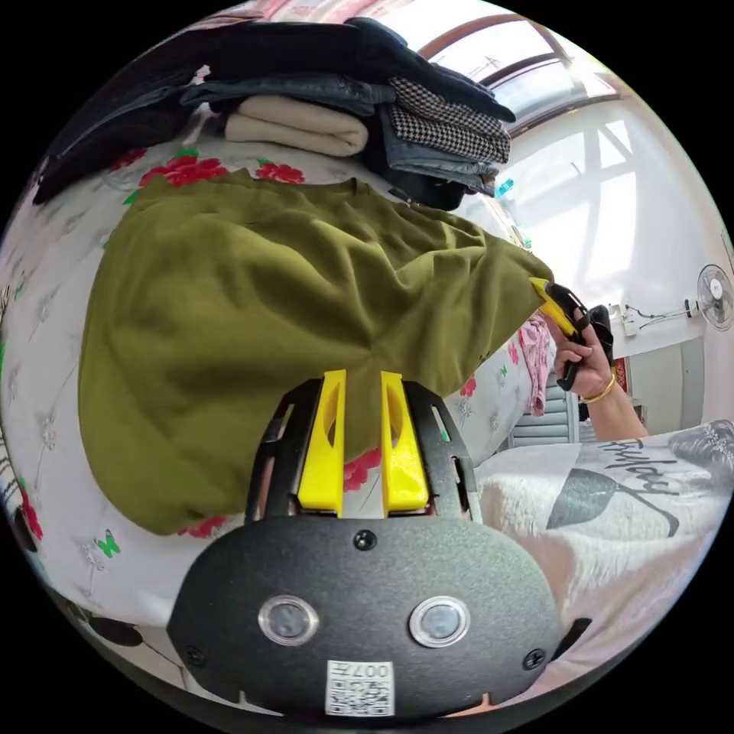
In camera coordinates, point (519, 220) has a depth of 44.5 in.
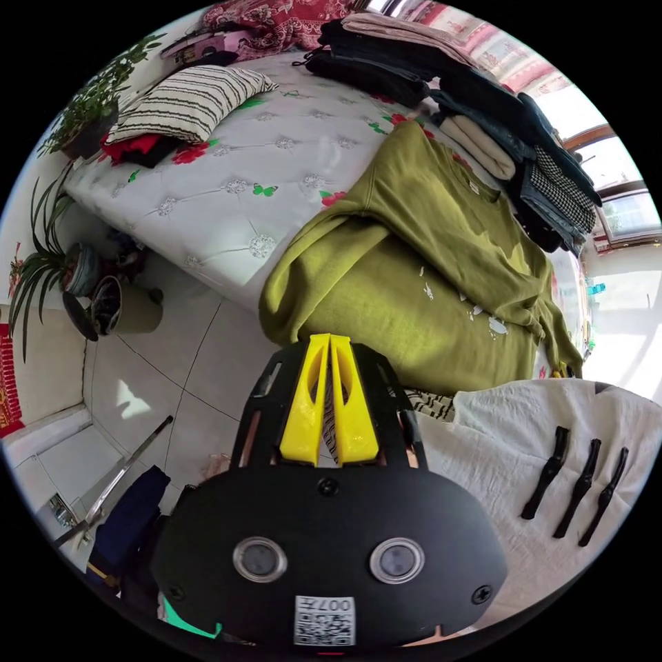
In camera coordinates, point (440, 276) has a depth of 10.1 in.
